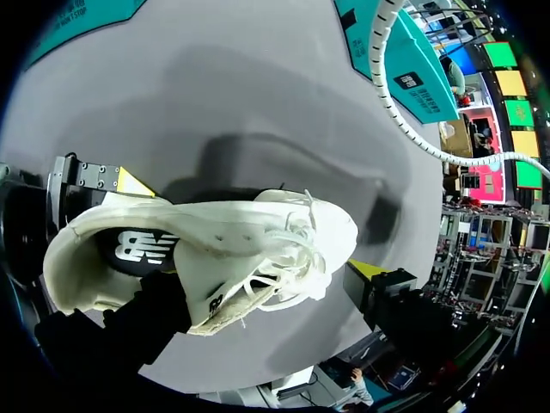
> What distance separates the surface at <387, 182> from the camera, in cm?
30.5
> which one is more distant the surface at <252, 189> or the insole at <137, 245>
surface at <252, 189>
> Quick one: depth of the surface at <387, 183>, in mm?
305
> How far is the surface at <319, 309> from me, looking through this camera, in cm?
24.8
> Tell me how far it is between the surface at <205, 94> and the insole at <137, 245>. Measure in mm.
164
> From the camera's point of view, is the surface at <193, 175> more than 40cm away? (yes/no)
no
